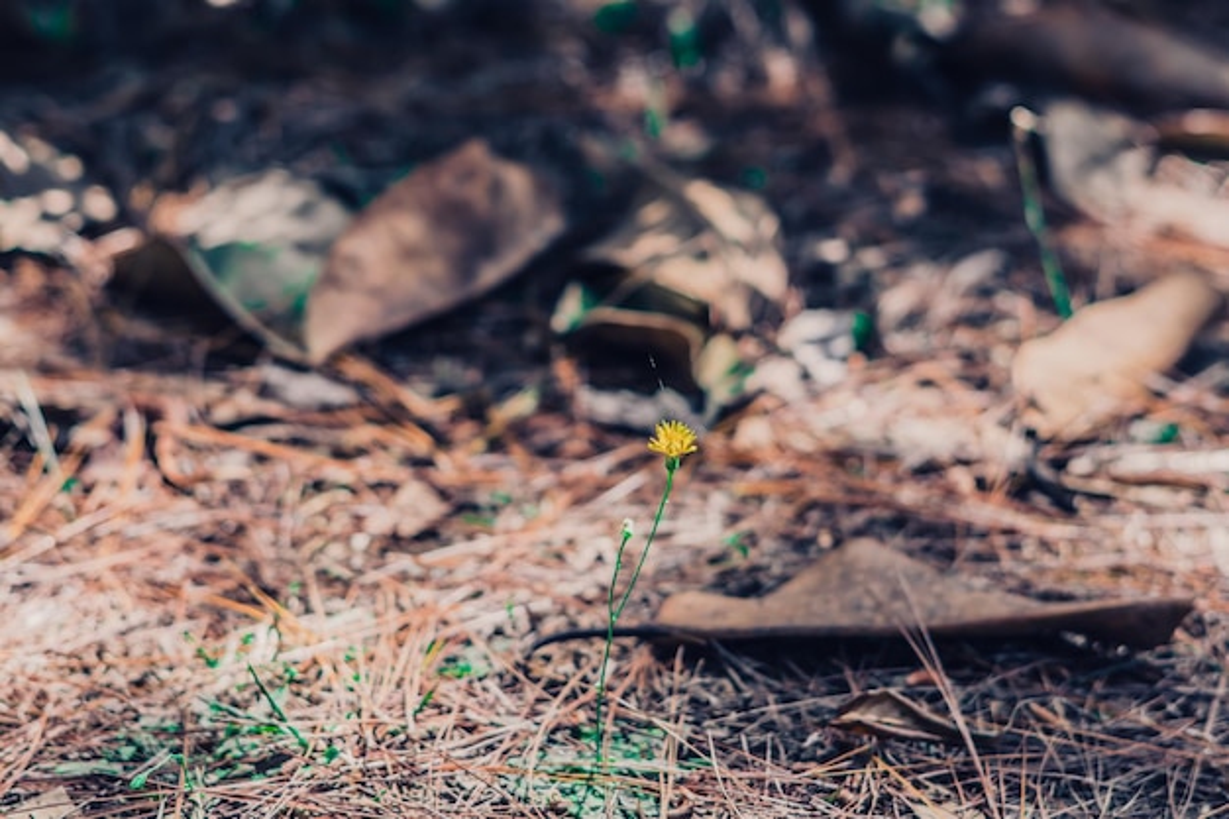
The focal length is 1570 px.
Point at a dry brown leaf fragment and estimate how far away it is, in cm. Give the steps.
Location: (906, 605)
Edges: (666, 601), (1188, 609)
Span in the image = √((1188 − 666)² + (609 − 601)²) = 522 px
Actual span ≈ 13.7 cm
Depth = focal length × actual span / span in the image = 1570 × 13.7 / 522 = 41.2 cm
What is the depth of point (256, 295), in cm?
53.5
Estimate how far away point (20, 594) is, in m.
0.421
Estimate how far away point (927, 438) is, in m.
0.515
